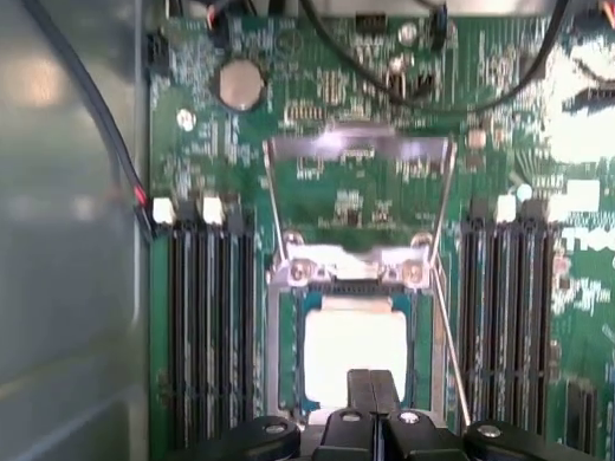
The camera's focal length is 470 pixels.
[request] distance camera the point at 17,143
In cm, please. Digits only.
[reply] 13.5
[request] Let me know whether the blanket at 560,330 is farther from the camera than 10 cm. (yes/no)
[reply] blanket not found
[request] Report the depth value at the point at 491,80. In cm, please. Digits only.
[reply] 19.6
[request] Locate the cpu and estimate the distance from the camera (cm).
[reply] 356,342, 19.2 cm
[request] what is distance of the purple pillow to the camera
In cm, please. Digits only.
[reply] purple pillow not found
